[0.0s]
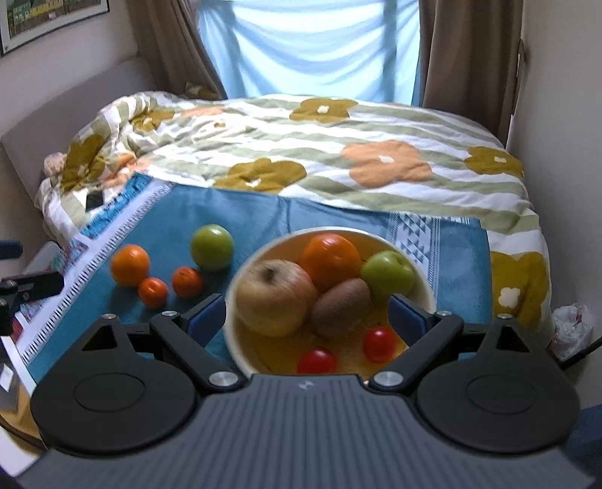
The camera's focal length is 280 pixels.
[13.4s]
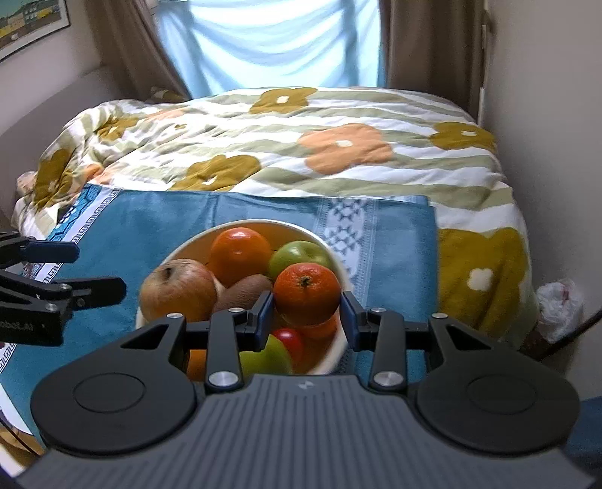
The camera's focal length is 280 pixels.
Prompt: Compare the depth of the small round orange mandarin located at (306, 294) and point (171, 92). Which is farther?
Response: Point (171, 92)

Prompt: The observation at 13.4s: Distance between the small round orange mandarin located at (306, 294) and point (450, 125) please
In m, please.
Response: 0.97 meters

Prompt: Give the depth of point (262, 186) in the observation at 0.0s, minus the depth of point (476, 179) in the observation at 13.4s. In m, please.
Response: 0.20 meters

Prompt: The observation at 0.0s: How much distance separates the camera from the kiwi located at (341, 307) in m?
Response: 0.24 meters

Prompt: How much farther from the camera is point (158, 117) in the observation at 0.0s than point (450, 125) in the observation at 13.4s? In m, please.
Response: 0.39 meters

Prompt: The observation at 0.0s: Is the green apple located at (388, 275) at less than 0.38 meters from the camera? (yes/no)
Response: Yes

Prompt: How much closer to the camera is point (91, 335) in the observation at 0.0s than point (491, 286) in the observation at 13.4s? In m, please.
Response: 0.36 meters

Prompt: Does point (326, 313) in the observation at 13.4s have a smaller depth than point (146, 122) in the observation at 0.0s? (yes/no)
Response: Yes

